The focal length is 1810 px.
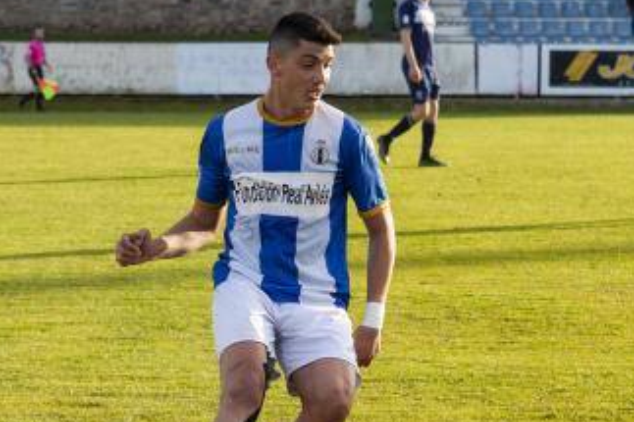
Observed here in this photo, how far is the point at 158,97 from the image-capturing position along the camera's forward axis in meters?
37.6

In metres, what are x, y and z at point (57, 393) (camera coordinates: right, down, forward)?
(-1.36, 0.96, 9.47)

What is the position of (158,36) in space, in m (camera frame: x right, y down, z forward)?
(-3.82, -4.20, 43.63)

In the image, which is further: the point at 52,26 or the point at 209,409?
the point at 52,26

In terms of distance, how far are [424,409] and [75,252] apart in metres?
6.26

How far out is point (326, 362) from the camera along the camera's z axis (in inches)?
255

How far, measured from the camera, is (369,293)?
22.1ft

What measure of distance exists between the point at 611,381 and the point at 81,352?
3.09m

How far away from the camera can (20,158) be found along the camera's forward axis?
24025mm

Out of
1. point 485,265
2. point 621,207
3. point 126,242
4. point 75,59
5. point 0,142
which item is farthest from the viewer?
point 75,59

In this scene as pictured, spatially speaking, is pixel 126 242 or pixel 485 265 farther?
pixel 485 265

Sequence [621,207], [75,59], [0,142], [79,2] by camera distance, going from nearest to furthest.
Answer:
[621,207]
[0,142]
[75,59]
[79,2]

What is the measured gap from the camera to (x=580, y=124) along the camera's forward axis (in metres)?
31.8

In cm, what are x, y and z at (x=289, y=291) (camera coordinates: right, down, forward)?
(-10, 30, 666)

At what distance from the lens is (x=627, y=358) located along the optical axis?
10561 mm

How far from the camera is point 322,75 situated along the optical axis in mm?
6553

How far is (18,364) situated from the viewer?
33.6 ft

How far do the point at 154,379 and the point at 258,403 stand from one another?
11.7 feet

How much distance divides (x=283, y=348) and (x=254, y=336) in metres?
0.17

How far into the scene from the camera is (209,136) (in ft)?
22.1

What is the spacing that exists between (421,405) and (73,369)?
82.1 inches

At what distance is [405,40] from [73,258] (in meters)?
7.86

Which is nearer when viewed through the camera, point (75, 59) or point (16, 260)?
point (16, 260)
